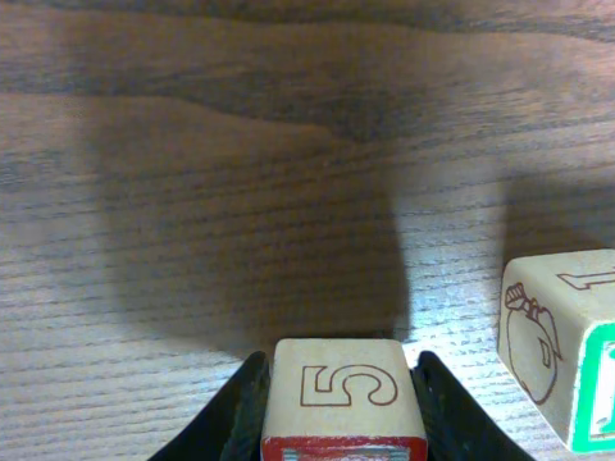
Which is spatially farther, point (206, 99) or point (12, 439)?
point (12, 439)

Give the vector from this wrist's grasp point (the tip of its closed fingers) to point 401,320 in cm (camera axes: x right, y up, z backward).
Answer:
(1.8, 1.2, -0.6)

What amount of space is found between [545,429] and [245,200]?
0.106 meters

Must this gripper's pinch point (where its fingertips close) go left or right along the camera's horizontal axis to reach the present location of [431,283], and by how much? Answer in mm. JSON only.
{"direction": "right", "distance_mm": 24}

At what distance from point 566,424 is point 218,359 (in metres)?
0.076

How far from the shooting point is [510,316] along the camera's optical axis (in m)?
0.095

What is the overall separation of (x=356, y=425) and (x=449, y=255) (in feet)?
0.146

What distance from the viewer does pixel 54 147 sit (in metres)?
0.086

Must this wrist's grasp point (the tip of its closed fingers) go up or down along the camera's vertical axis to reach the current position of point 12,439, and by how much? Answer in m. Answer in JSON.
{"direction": "down", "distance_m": 0.018}

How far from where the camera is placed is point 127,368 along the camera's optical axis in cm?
10.2

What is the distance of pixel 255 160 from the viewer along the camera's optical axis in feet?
0.288

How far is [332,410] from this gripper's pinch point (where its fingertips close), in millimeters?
20

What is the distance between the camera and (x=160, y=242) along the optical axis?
0.304 ft

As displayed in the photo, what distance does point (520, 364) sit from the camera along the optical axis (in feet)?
0.304

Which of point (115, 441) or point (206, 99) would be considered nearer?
point (206, 99)

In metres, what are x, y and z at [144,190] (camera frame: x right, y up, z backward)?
(-0.034, 0.008, -0.089)

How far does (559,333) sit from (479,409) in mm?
24

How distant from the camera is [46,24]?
79 mm

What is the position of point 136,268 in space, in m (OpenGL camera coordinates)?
(-0.038, -0.008, -0.094)

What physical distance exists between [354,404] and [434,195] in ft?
0.154

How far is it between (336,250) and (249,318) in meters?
0.026

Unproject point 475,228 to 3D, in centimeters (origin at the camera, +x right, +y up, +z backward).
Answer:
(3.9, 0.0, -9.4)

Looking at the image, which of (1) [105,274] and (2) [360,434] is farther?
(1) [105,274]

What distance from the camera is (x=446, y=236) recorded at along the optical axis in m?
0.095

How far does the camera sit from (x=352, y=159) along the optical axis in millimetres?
88
